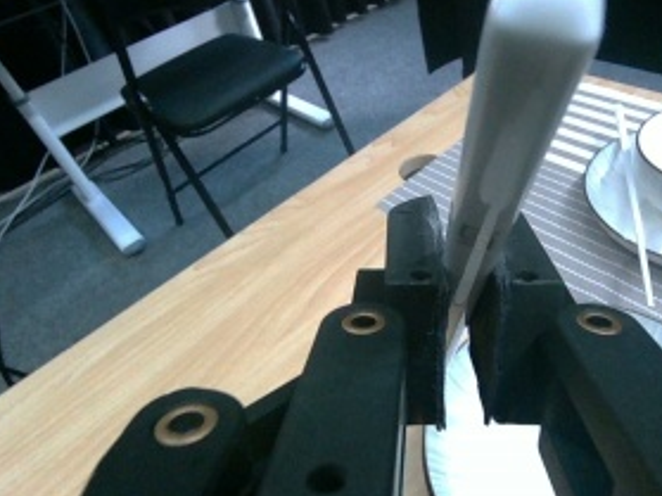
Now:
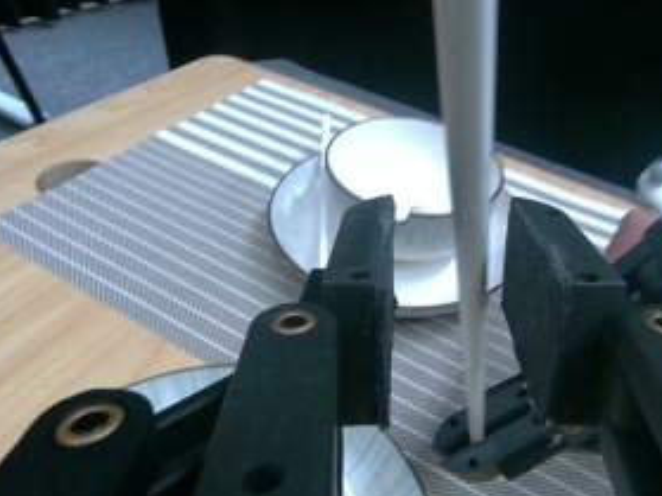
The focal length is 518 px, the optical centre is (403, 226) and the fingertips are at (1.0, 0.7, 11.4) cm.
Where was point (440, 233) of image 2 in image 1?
out of view
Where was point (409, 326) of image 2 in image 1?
out of view
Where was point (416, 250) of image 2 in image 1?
out of view
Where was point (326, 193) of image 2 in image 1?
[631, 174]
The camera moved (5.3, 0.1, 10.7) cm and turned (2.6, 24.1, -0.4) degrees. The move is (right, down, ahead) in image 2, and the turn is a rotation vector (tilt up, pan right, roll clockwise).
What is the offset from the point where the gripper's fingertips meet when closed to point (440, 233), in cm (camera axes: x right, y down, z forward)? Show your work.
Same point in image 1: out of view, so can't triangulate
Depth ≈ 30.3 cm
Right of the camera = (x − centre x) × depth ÷ focal length = (440 − 403) × 30.3 ÷ 518 = 2.2 cm
Down from the camera = (y − centre y) × depth ÷ focal length = (233 − 226) × 30.3 ÷ 518 = 0.4 cm
From the fingertips = (right, down, depth) − fingertips = (2.2, 0.4, 30.3) − (1.0, 0.7, 11.4) = (1.2, -0.3, 18.9) cm
Is that point where the fingertips would close? no
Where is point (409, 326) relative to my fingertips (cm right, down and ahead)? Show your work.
Same point in image 1: out of view, so can't triangulate
Depth ≈ 32.5 cm
Right of the camera = (x − centre x) × depth ÷ focal length = (409 − 403) × 32.5 ÷ 518 = 0.4 cm
Down from the camera = (y − centre y) × depth ÷ focal length = (326 − 226) × 32.5 ÷ 518 = 6.3 cm
From the fingertips = (right, down, depth) − fingertips = (0.4, 6.3, 32.5) − (1.0, 0.7, 11.4) = (-0.6, 5.6, 21.1) cm
Is that point where the fingertips would close? no
